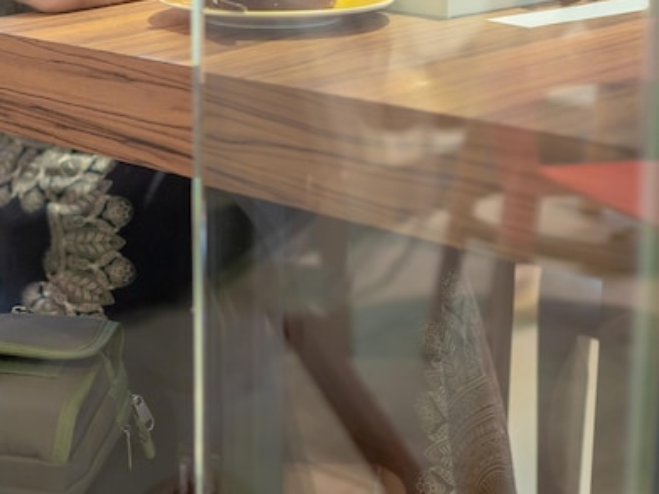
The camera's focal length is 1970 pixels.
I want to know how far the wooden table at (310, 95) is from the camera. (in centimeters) 119.0 cm
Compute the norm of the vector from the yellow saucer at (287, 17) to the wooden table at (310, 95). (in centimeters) 12.8 cm
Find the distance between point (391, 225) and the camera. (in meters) 1.168 m
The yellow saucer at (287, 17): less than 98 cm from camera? No
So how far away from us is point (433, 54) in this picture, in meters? 1.187 m
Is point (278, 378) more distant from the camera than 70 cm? Yes
